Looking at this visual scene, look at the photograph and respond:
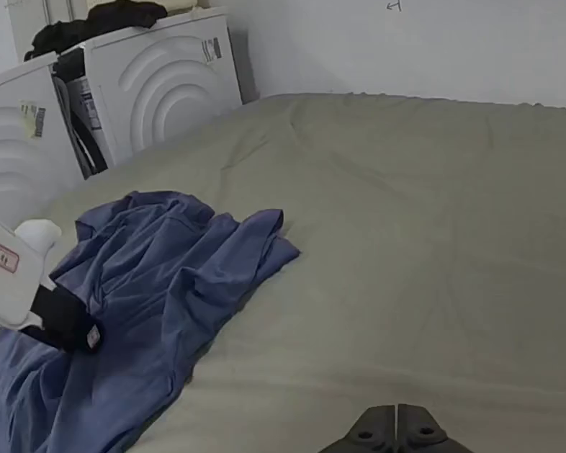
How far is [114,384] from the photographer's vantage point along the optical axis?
1.142 ft

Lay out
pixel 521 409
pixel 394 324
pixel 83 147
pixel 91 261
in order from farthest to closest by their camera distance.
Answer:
pixel 83 147, pixel 91 261, pixel 394 324, pixel 521 409

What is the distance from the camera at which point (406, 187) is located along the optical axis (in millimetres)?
554

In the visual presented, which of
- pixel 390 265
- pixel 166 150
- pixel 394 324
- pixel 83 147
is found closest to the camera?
pixel 394 324

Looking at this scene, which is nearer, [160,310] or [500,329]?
[500,329]

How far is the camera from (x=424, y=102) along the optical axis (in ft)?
3.18

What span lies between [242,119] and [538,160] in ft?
2.61

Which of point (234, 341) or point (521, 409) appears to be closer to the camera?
point (521, 409)

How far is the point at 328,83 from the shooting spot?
136.9cm

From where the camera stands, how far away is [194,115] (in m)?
1.36

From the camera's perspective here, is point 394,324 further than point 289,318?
No

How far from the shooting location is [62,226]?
29.53 inches

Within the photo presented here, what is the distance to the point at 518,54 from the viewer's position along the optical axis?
0.90 metres

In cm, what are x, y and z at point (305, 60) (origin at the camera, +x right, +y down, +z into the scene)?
(5.8, -59.0, 138.8)

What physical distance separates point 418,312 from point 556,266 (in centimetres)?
15.3

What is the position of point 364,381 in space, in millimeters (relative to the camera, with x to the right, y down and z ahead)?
(58, 119, 293)

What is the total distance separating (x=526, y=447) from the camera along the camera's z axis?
0.20 meters

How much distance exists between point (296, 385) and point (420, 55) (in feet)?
3.56

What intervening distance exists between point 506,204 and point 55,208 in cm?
90.6

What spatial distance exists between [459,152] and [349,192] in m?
0.22

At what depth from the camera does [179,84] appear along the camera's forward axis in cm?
128.7

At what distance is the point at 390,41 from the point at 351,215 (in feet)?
2.84

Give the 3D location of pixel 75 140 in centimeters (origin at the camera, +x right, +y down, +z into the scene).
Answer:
(-61.2, -24.2, 109.7)
